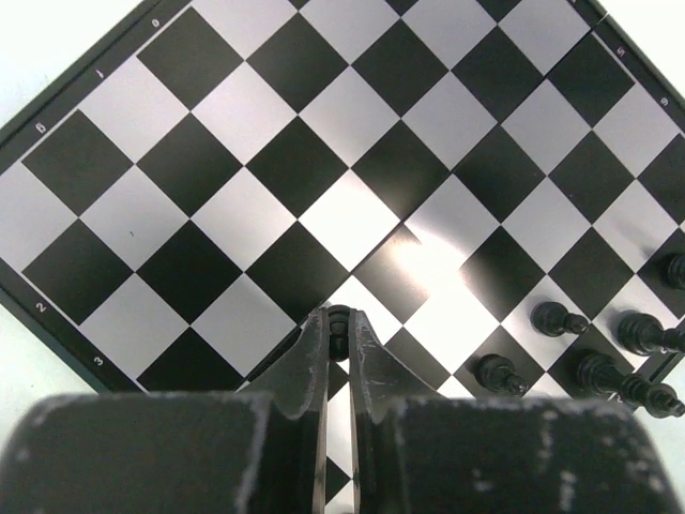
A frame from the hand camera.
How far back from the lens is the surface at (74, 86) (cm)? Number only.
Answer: 16.6
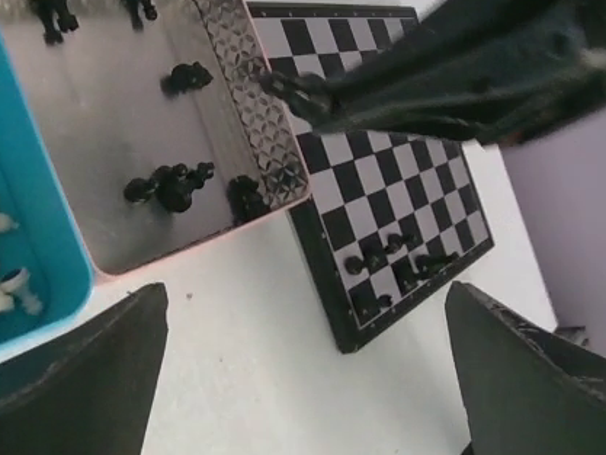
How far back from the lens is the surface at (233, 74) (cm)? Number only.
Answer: 41.1
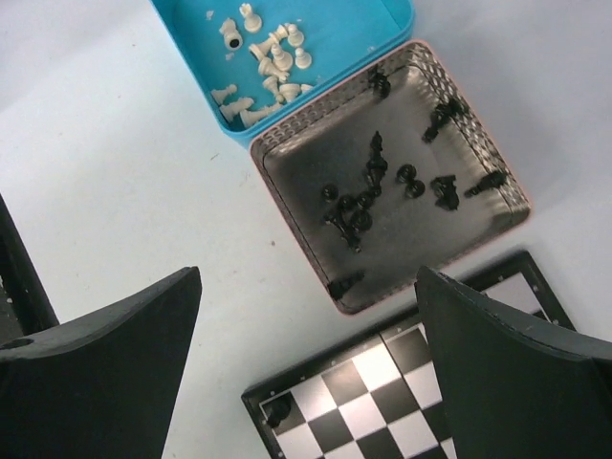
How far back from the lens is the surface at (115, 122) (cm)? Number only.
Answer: 39.0
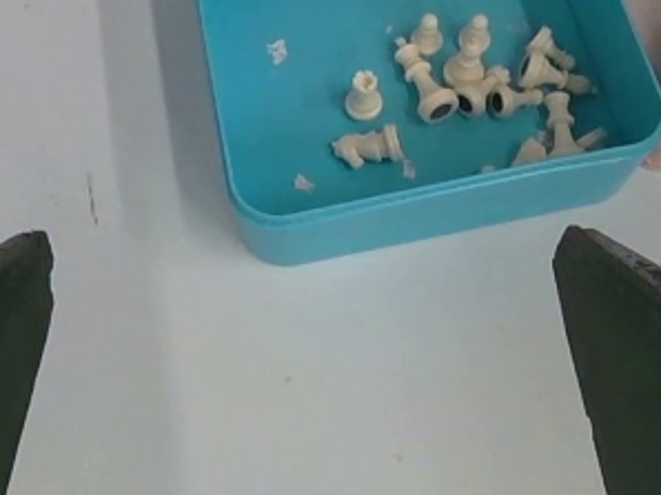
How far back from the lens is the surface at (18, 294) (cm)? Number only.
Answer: 13.5
